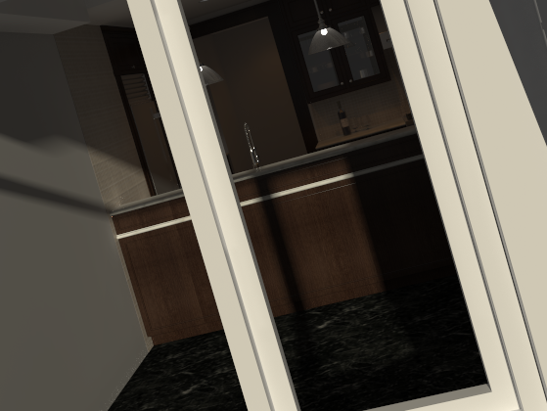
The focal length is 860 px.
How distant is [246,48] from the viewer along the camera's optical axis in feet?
42.5

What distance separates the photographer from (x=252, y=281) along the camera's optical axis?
2.54m

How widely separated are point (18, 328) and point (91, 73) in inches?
112

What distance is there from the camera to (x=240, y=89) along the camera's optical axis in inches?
515

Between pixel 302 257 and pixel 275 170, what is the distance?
67 centimetres

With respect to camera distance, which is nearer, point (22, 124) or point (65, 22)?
point (22, 124)

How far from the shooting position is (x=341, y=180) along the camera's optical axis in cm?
627

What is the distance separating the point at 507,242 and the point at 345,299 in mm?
4206

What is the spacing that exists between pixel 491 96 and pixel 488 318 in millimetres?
635

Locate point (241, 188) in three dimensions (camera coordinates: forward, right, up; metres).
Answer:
(6.37, -0.24, 0.13)

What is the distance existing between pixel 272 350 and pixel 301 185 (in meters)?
3.79

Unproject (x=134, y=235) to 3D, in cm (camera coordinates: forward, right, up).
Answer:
(650, -105, -23)

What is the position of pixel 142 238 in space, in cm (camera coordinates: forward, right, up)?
(650, -99, -25)

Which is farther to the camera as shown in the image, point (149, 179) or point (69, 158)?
point (149, 179)

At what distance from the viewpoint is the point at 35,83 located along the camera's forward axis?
18.5 feet

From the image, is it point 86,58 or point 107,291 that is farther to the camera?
point 86,58

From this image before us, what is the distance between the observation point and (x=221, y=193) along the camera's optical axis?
2501 mm

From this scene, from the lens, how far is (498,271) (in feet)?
7.92

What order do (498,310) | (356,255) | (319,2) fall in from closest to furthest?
1. (498,310)
2. (356,255)
3. (319,2)

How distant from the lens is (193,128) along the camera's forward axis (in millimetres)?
2475

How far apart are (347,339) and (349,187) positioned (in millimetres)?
1174

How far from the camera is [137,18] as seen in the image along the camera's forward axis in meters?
2.37

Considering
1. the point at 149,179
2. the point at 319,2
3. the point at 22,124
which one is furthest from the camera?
the point at 319,2
